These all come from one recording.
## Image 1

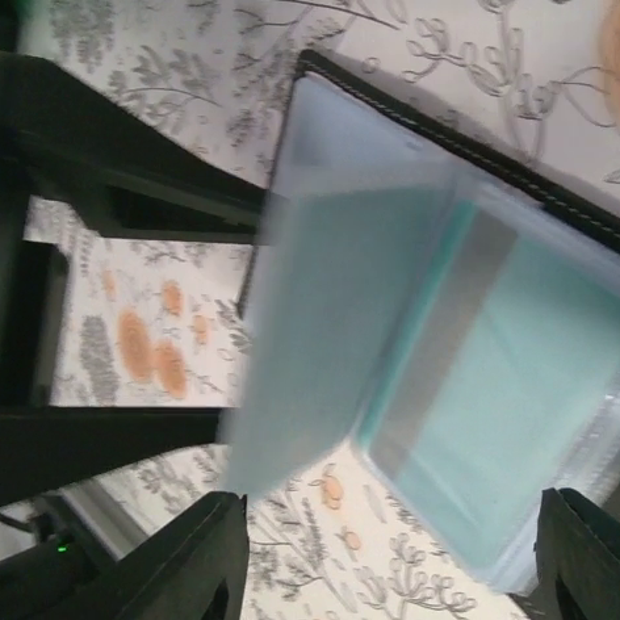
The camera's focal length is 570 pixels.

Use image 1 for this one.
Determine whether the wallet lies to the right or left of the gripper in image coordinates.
Right.

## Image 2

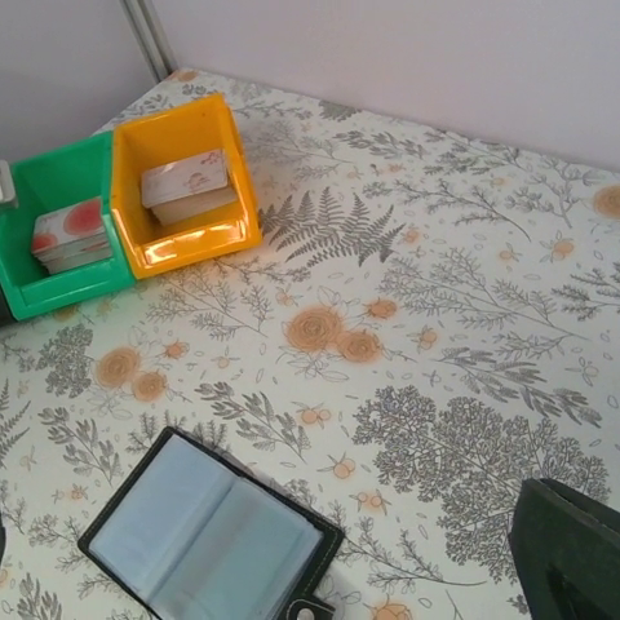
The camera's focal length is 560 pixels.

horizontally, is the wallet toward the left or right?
Left.

